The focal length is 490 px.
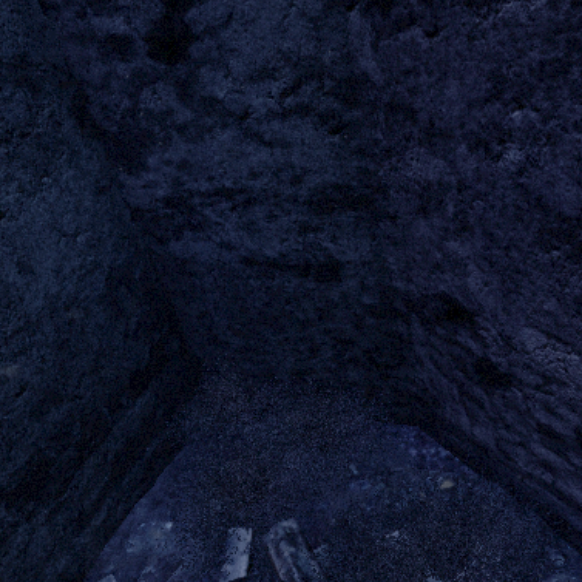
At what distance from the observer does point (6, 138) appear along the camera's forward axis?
2.95 meters

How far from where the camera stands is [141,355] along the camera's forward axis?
3.78m

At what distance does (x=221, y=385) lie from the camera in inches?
170

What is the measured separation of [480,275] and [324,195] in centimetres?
112

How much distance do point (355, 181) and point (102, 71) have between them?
177cm

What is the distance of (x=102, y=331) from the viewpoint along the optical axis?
11.4ft

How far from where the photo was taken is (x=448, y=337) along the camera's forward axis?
284 cm

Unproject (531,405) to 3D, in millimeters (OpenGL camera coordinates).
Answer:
(1232, -586, -2428)

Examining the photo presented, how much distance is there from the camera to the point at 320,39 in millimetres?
2636

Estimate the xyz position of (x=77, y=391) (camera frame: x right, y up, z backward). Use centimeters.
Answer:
(-138, -66, -327)

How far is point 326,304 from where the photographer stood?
349 centimetres

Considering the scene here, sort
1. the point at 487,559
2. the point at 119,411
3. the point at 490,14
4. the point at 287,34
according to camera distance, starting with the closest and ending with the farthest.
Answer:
the point at 490,14
the point at 487,559
the point at 287,34
the point at 119,411

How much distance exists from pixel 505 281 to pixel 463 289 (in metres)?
0.30

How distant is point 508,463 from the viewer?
9.25 feet

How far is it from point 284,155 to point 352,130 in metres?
0.46

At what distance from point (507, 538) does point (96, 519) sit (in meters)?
2.60

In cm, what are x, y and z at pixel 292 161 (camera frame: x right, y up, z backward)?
(2, 78, -305)

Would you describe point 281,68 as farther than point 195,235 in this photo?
No

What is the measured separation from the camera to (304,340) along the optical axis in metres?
3.74

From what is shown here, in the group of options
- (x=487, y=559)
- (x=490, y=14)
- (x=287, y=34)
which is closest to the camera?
(x=490, y=14)

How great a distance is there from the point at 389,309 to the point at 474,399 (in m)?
0.80

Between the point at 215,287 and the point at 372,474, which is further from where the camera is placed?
the point at 215,287
